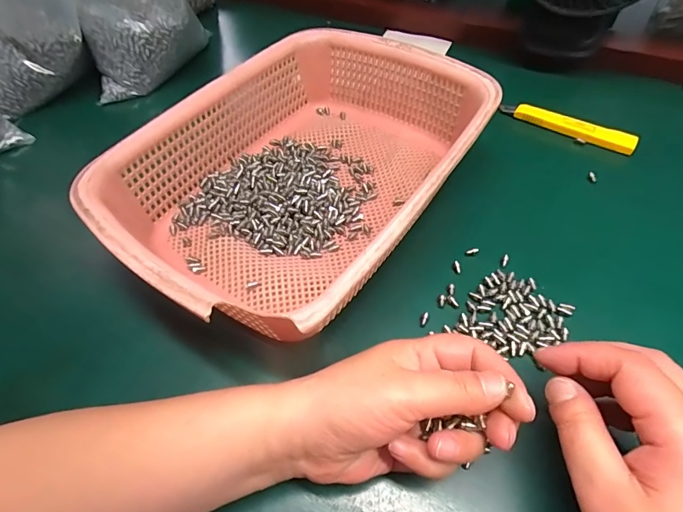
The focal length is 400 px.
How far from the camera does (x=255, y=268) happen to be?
0.307 m

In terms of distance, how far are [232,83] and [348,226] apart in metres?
0.162

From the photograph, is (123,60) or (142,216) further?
(123,60)

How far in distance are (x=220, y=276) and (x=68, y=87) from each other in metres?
0.322

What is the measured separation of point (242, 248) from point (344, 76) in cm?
21.7

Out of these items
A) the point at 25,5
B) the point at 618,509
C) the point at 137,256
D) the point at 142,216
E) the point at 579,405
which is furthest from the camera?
the point at 25,5

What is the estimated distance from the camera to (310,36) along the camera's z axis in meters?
0.384

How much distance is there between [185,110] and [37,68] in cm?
21.3

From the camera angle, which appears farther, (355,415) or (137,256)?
(137,256)

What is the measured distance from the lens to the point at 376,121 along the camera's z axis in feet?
1.355

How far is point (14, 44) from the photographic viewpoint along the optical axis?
0.394 m

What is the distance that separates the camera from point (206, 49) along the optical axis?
0.524 m

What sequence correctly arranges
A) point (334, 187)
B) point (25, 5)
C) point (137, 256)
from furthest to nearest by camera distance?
point (25, 5)
point (334, 187)
point (137, 256)

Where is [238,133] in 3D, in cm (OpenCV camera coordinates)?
(-9.6, -11.4, 37.5)

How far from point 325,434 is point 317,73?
1.142 ft

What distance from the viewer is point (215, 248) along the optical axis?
1.047 feet

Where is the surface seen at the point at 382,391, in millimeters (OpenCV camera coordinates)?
(19, 63, 186)

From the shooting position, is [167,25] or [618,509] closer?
[618,509]

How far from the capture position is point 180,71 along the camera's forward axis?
49.6 centimetres

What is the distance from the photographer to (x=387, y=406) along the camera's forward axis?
18.3 centimetres

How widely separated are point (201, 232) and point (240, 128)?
111mm

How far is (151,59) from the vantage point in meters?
0.437

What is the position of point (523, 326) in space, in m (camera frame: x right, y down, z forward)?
(0.126, 0.049, 0.279)
